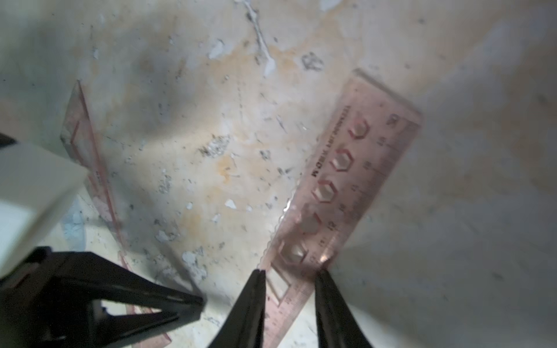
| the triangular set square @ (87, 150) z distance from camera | 16.2 centimetres |
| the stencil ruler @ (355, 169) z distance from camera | 7.9 centimetres |
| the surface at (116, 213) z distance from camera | 16.2 centimetres |
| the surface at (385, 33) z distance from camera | 6.8 centimetres |
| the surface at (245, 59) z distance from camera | 9.0 centimetres |
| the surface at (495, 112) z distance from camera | 6.1 centimetres |
